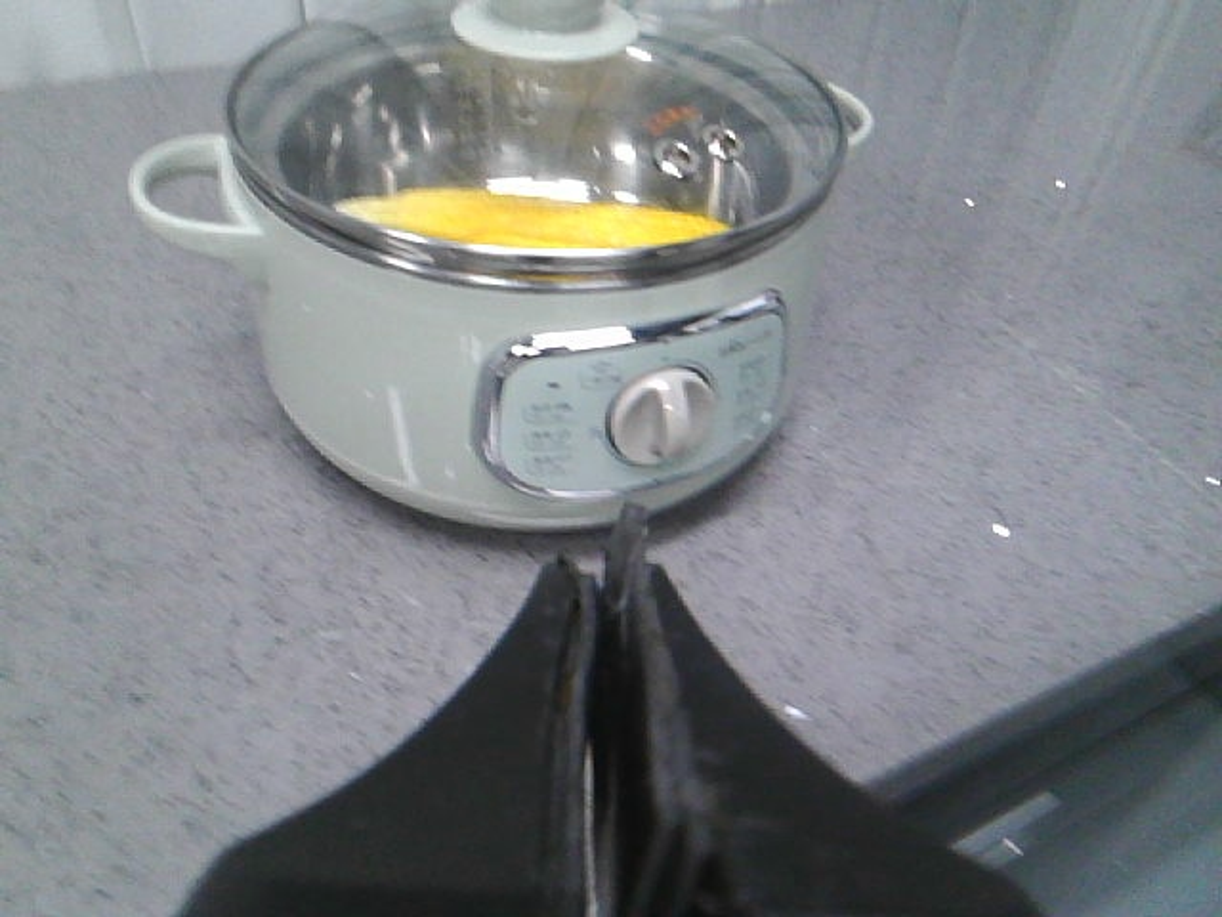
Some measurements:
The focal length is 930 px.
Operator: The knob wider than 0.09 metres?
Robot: no
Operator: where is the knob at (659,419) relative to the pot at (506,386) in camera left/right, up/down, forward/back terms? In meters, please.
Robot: 0.05 metres right / 0.01 metres down / 0.01 metres forward
